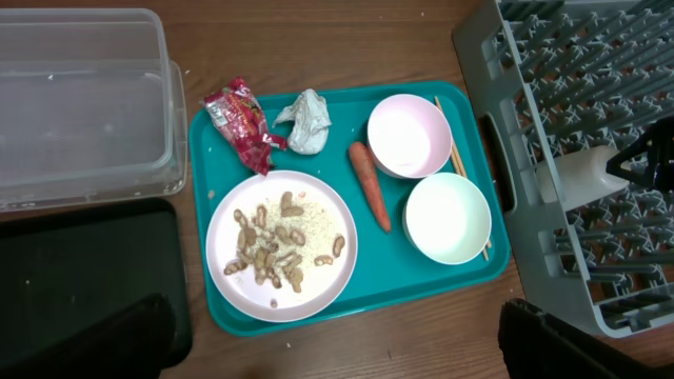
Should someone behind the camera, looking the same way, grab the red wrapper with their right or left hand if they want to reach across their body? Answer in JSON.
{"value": "right"}
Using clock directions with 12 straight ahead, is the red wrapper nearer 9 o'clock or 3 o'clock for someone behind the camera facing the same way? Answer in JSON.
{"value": "9 o'clock"}
